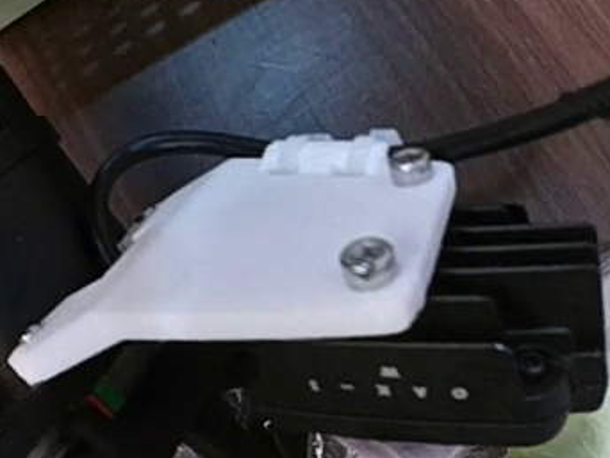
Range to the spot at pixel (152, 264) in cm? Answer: 9.2 cm.
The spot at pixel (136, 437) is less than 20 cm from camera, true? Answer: Yes.
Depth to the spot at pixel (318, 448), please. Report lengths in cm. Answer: 15.1 cm.
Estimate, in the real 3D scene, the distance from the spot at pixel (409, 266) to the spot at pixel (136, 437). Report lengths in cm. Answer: 6.3 cm.
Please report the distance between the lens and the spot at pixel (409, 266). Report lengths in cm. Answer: 7.3 cm.
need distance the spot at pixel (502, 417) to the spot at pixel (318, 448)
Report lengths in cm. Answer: 8.7 cm.
